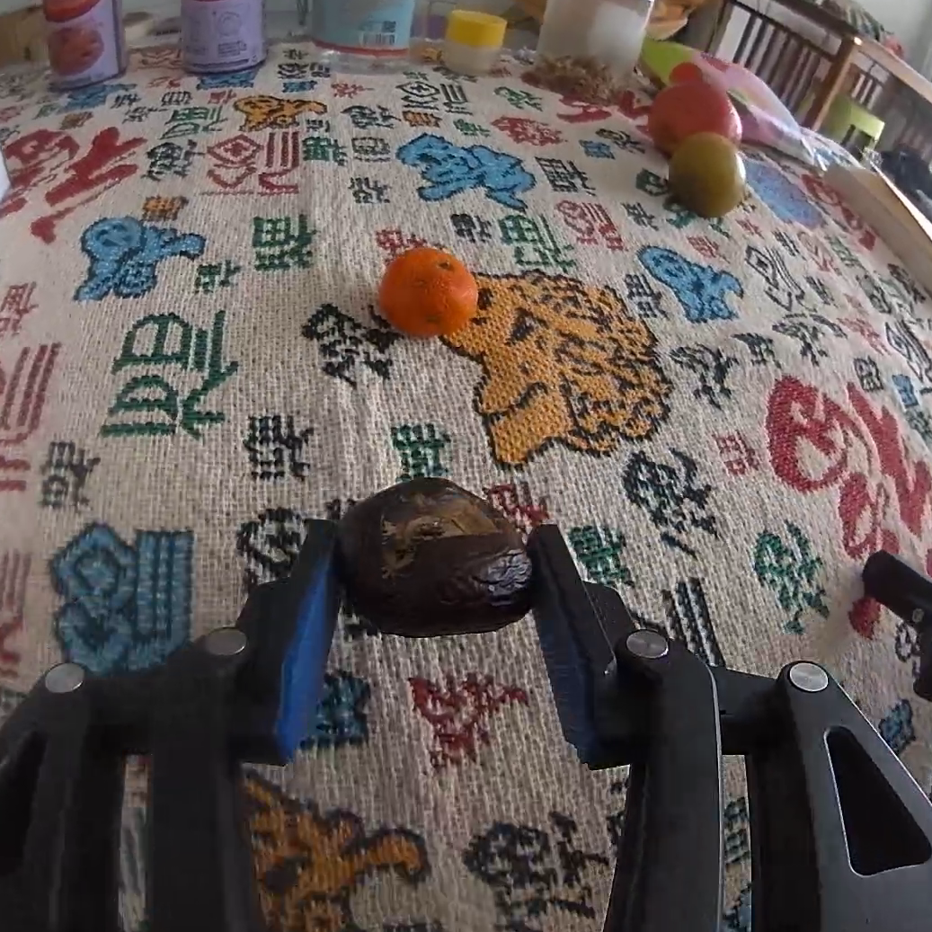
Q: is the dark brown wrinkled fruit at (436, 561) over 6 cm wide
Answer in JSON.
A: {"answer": false}
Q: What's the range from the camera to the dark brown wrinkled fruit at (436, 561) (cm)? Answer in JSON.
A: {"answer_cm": 10.1}
